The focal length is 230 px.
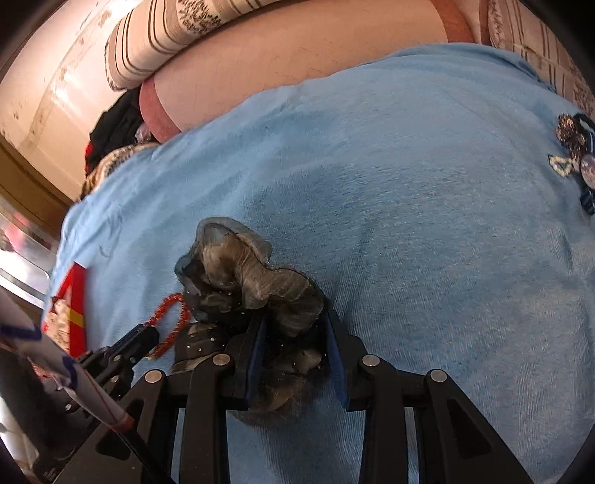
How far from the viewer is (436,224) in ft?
0.403

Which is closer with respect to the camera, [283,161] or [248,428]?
[248,428]

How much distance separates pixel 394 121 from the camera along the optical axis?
0.572ft

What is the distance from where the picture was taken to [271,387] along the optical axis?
0.097m

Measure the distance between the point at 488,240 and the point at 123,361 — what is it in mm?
250

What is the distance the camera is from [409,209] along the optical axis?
0.441 feet

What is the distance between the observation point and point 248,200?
0.189m

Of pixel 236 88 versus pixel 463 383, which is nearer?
pixel 463 383

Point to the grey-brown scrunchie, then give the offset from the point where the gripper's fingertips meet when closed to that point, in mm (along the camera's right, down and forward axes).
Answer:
(253, 282), offset (-20, -25, -26)

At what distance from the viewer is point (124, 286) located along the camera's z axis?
216 mm

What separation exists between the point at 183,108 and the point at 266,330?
49.3 centimetres

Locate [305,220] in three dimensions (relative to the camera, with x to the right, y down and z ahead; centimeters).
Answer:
(0.8, -2.6, 15.8)

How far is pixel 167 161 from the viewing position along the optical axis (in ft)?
1.069

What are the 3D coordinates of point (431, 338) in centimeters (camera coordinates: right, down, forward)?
(7.2, 4.2, 9.8)

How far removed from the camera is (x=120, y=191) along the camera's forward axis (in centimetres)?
38.2

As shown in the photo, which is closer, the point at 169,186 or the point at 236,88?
the point at 169,186
